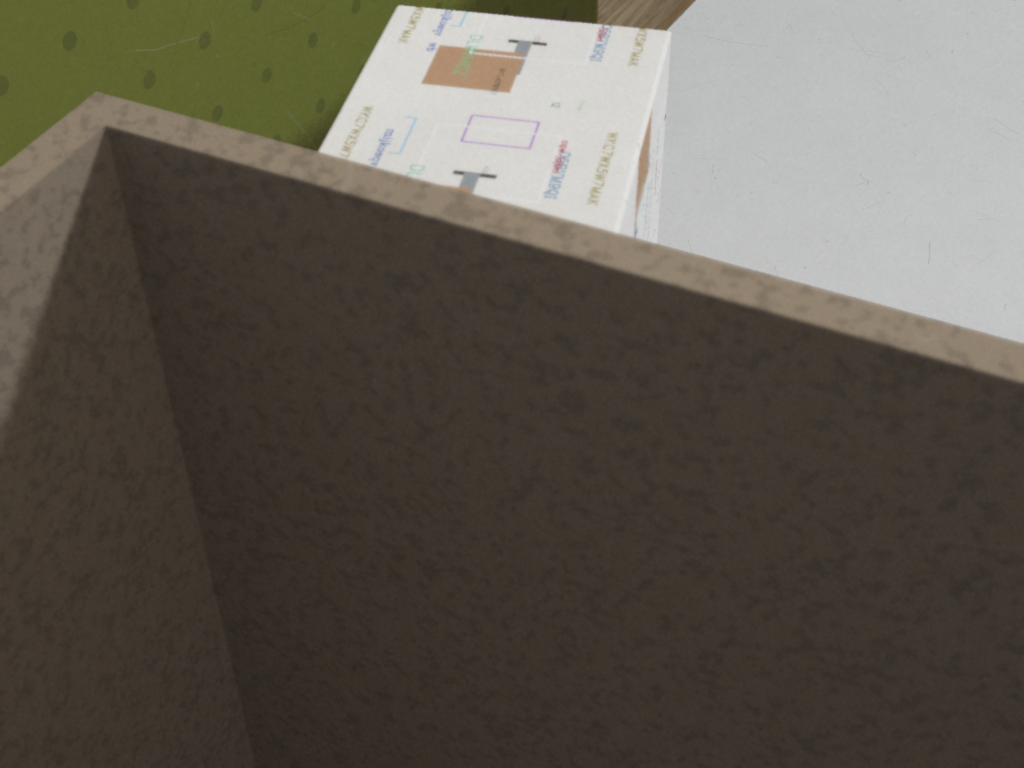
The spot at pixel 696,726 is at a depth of 0.28 metres.
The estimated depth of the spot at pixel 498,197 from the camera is 0.28 metres.
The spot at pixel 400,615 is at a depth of 0.30 metres.
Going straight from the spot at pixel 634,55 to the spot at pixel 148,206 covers 0.12 metres.
